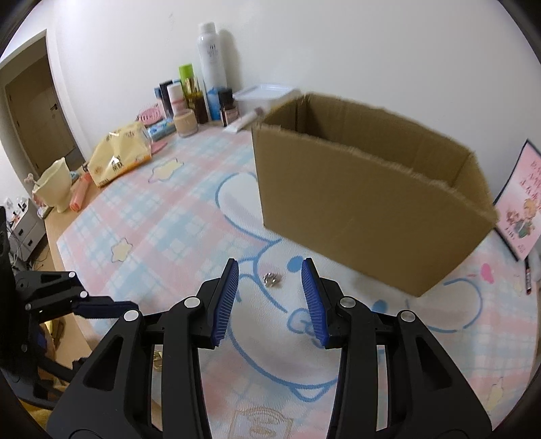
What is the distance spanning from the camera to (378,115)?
0.15m

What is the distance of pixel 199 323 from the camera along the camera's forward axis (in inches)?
2.66

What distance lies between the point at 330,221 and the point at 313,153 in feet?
0.18

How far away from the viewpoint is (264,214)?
0.20 metres

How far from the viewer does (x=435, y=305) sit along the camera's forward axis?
14.0cm

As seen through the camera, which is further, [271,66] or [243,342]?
[271,66]

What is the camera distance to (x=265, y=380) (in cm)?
12.1

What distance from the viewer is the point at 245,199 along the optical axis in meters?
0.25

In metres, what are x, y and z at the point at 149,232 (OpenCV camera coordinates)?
(-0.148, 0.023, 0.226)

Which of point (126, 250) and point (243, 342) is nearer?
point (243, 342)

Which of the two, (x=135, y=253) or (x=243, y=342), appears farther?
(x=135, y=253)

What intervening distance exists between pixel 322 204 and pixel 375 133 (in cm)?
9.6

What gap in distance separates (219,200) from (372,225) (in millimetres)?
182

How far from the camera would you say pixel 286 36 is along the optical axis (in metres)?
0.28

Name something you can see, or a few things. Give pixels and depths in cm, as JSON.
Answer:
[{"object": "small silvery sparkling trinket", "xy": [272, 279], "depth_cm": 18.1}, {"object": "open brown cardboard box", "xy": [365, 216], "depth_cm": 12.7}]

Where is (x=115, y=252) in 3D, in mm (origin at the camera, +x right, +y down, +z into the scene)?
(-195, 49, 206)

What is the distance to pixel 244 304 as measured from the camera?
6.58 inches

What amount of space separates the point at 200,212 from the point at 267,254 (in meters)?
0.10
